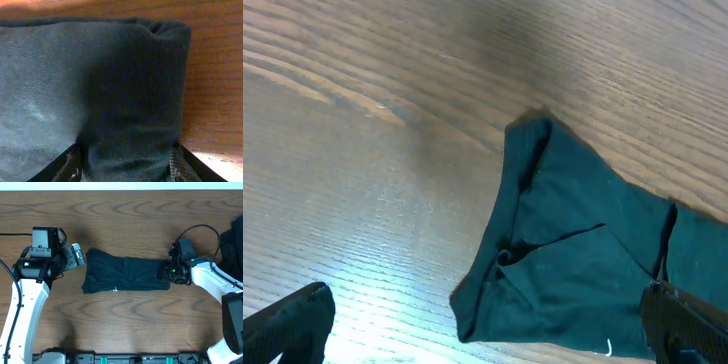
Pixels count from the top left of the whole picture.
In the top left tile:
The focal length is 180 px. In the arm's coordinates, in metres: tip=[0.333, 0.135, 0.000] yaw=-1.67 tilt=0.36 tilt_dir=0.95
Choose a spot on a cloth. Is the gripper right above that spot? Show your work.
Cloth: pixel (61, 82)
Spot straight below the gripper: (124, 157)
Gap right in the image: about -0.032 m
Gap up in the image: about 0.040 m
Image right, in the arm's axes = (cos(yaw), sin(yaw)) = (cos(-1.67), sin(-1.67)) = (-0.099, -0.995)
Image up, in the arm's axes = (-sin(yaw), cos(yaw)) = (0.995, -0.099)
Move = gap right * image right + gap up * image up = -0.032 * (-0.099, -0.995) + 0.040 * (0.995, -0.099) = (0.043, 0.028) m
Target = tip + move = (0.333, 0.135) + (0.043, 0.028) = (0.376, 0.163) m
Distance to move = sqrt(0.043^2 + 0.028^2) = 0.051 m
Lined up (within 0.02 m)? 0.051 >= 0.02, so no
